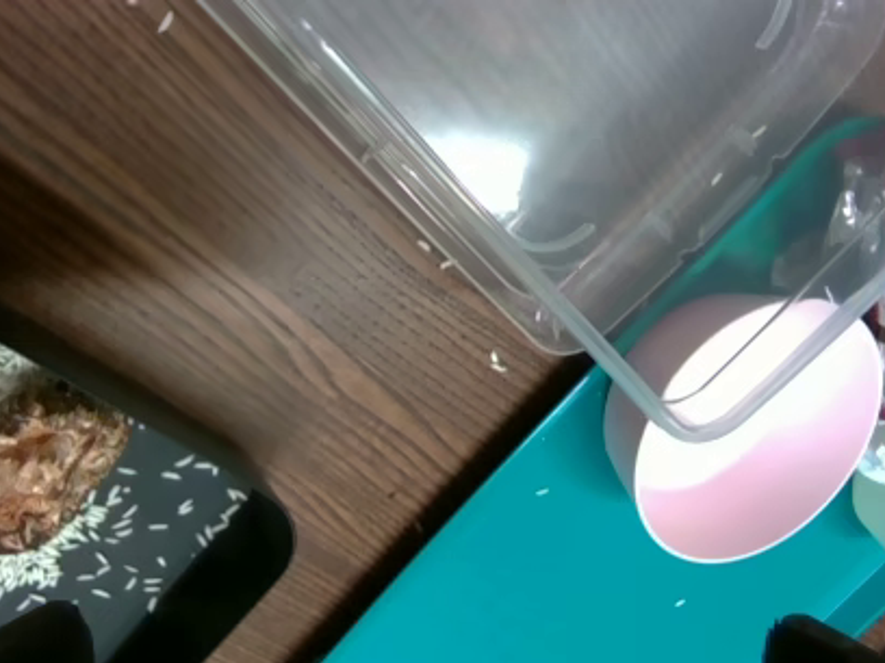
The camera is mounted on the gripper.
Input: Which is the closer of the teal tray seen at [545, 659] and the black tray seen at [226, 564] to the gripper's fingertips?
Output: the black tray
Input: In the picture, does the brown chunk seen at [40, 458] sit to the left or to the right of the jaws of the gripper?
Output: left
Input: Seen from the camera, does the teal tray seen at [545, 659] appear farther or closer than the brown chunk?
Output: farther
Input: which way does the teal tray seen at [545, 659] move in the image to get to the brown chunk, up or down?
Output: up
